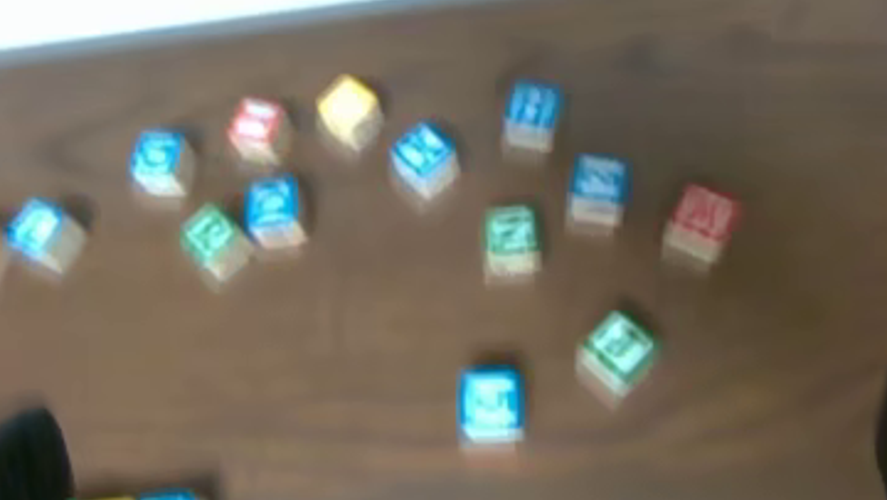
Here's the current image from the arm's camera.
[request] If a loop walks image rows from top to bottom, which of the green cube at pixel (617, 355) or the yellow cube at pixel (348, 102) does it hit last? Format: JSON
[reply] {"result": "the green cube"}
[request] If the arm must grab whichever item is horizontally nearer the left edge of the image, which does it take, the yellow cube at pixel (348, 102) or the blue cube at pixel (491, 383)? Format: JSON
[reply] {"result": "the yellow cube"}
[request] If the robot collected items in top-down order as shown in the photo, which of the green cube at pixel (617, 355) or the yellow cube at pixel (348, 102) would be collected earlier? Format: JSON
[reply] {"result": "the yellow cube"}
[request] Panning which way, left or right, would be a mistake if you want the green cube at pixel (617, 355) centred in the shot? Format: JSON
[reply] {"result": "left"}
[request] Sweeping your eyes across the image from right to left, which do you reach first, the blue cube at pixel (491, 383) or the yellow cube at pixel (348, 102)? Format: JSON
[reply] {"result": "the blue cube"}
